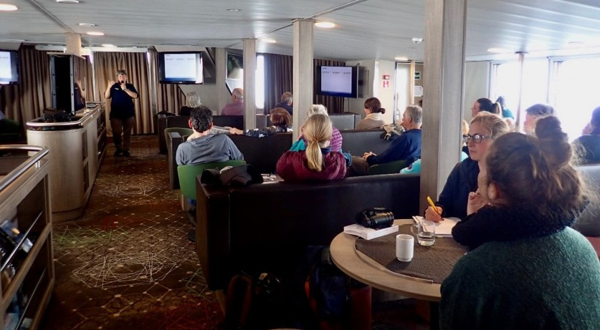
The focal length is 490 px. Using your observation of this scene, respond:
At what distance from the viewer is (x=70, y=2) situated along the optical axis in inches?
196

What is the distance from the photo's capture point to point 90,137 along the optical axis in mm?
6778

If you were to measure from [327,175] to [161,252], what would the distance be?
192 centimetres

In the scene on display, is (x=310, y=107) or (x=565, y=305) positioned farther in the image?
(x=310, y=107)

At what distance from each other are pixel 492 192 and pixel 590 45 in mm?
8467

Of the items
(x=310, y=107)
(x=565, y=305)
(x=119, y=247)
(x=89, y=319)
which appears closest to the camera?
(x=565, y=305)

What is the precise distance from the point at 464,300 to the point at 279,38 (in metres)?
7.59

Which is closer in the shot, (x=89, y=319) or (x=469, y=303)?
(x=469, y=303)

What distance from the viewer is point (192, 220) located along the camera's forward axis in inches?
199

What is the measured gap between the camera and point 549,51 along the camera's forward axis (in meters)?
9.46

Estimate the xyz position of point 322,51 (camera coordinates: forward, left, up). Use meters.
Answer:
(10.50, -0.49, 2.45)

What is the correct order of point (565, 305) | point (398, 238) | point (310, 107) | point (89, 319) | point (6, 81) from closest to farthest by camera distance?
point (565, 305)
point (398, 238)
point (89, 319)
point (310, 107)
point (6, 81)

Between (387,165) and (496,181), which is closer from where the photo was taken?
(496,181)

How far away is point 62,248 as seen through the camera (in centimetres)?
446

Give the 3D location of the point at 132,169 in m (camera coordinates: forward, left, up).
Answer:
(8.40, 2.88, -0.07)

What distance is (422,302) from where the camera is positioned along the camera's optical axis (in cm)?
323

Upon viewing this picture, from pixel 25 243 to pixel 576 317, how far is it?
2.86 metres

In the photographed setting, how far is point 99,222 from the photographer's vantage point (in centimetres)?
525

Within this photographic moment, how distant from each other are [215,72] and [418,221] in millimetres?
9751

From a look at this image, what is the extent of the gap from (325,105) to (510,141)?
525 inches

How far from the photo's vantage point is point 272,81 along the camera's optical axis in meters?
13.6

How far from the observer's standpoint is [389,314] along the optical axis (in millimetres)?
3283

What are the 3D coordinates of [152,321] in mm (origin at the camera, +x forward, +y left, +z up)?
(3143, 946, -1002)
